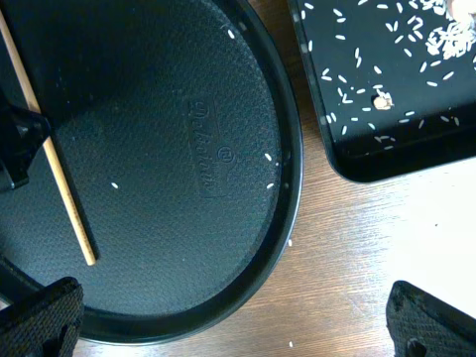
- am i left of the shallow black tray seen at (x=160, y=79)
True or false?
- False
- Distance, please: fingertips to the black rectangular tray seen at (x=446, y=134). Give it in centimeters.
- Estimated at 22 centimeters.
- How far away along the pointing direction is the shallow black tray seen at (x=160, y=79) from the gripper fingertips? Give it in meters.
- The shallow black tray seen at (x=160, y=79): 0.19 meters.
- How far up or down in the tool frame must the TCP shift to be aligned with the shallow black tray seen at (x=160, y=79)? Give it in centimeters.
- Go 4 centimeters up.
